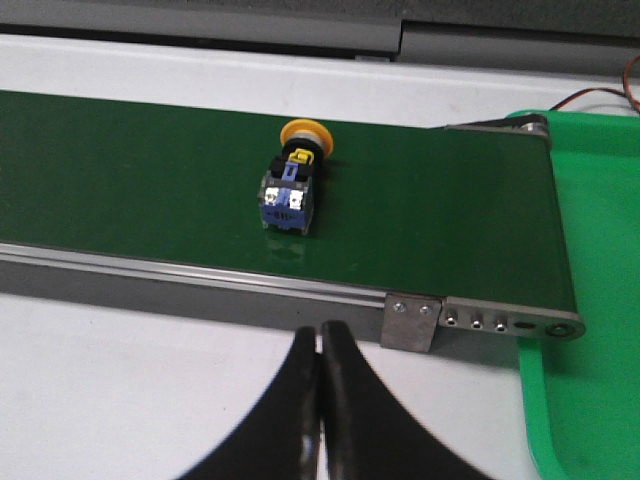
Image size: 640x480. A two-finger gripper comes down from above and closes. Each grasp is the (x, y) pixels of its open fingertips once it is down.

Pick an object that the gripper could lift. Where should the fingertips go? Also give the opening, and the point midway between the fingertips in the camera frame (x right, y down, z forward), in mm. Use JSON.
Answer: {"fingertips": [[261, 177], [333, 189]], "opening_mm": 49, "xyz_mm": [-17, -30, 315]}

